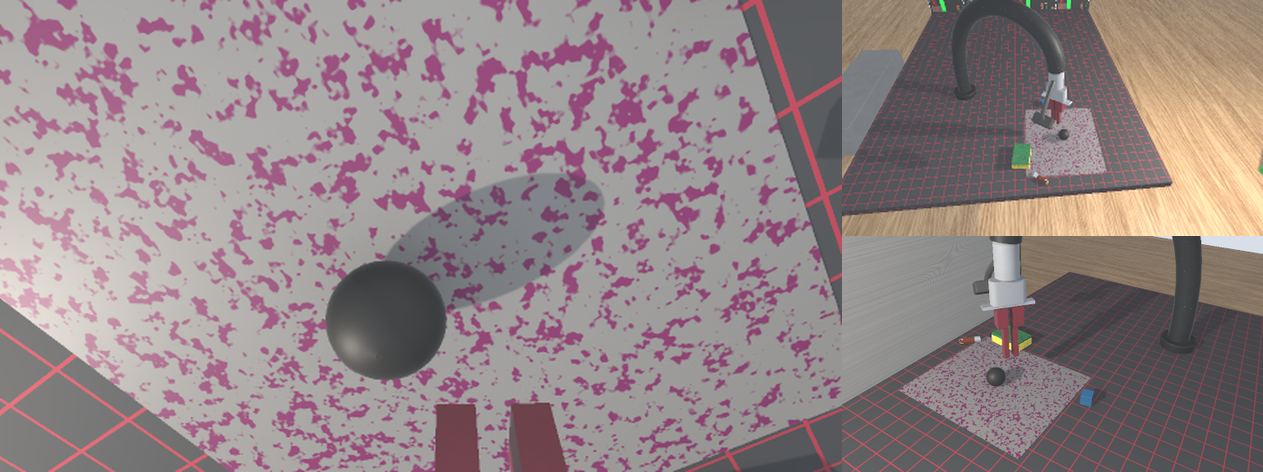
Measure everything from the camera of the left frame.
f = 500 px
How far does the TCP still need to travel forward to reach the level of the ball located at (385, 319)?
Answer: The approach-axis offset between the TCP and the ball located at (385, 319) is 0.028 metres.
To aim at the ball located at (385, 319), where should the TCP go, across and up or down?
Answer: To aim the arm at the ball located at (385, 319), jog it 0.030 metres to the left and 0.015 metres up.
